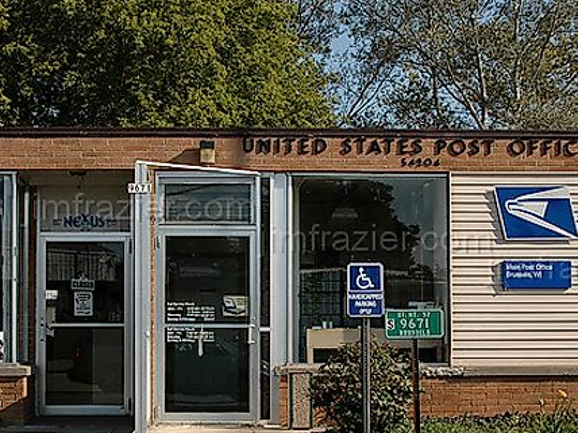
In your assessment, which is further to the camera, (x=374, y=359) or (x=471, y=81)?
(x=471, y=81)

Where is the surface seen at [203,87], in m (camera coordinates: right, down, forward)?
(-2.05, -3.10, 30.73)

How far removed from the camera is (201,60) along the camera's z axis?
99.8ft

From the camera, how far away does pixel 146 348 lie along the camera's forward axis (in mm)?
13610

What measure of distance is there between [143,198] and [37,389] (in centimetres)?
322

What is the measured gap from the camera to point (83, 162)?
14565mm

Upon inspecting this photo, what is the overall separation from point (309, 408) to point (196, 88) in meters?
17.0

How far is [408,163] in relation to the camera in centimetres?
1484

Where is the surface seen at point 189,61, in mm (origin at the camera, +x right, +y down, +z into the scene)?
(-2338, -3657, 30261)

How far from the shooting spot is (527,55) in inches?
1550

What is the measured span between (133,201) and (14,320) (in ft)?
7.12

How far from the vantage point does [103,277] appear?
51.7 ft

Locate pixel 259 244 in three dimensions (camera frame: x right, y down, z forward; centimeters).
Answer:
(-33, 32, 1470)

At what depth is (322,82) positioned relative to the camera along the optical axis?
1480 inches

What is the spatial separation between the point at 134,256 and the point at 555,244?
194 inches

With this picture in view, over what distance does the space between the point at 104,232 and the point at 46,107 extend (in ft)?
55.6

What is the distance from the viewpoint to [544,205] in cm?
1495

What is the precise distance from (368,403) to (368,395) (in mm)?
76

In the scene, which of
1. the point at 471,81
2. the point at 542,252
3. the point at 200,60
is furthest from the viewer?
the point at 471,81

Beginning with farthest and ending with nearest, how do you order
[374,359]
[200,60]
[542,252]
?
[200,60]
[542,252]
[374,359]

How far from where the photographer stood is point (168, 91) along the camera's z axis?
99.7 feet

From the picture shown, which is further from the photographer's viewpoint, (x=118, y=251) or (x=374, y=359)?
(x=118, y=251)

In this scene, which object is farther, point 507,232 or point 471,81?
point 471,81
